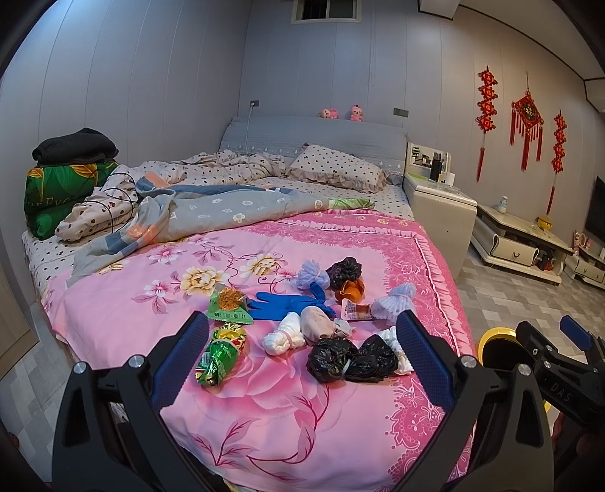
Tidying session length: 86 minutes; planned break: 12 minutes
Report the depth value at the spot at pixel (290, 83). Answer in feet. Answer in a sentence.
The camera depth at the spot at pixel (290, 83) is 7.3 feet.

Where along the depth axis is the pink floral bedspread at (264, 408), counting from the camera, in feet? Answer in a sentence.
Measured from the camera, the pink floral bedspread at (264, 408) is 0.7 feet away.

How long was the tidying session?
86 minutes

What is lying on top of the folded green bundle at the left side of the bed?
A folded black cloth item

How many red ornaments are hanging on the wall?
Three

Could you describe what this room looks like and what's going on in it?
This is a bedroom with pale panelled walls and a large bed with a pink flowered cover. Crumpled bags, wrappers and a blue glove are gathered near the foot of the bed, while rumpled blankets and a pillow lie farther back. Red ornaments hang on the wall to the right, above low white furniture.

